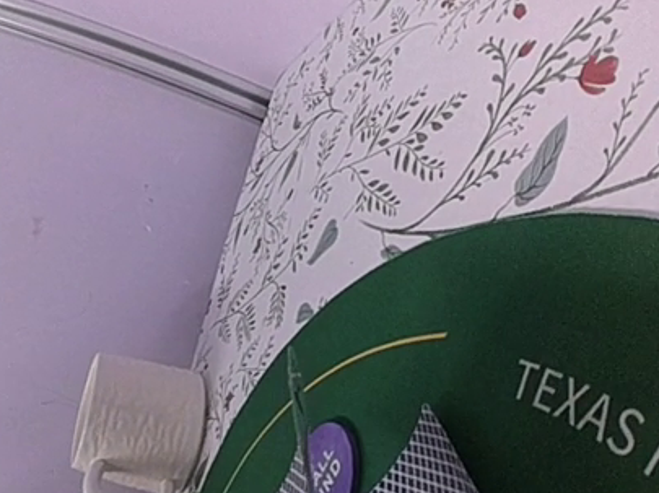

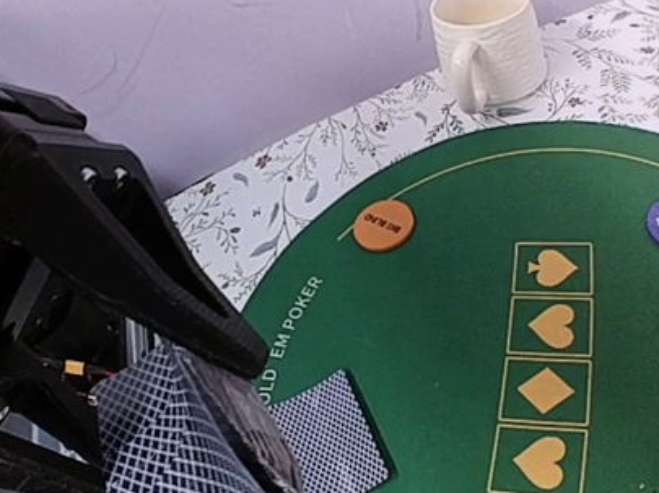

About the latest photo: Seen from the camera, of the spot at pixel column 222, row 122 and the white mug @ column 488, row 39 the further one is the spot at pixel column 222, row 122.
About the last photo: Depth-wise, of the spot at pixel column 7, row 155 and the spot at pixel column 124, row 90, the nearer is the spot at pixel column 7, row 155.
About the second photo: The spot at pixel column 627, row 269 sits 339 mm from the camera.
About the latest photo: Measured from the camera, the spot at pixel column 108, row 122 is 566 mm away.
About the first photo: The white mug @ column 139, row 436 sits 348 mm from the camera.
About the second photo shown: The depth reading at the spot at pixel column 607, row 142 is 410 mm.
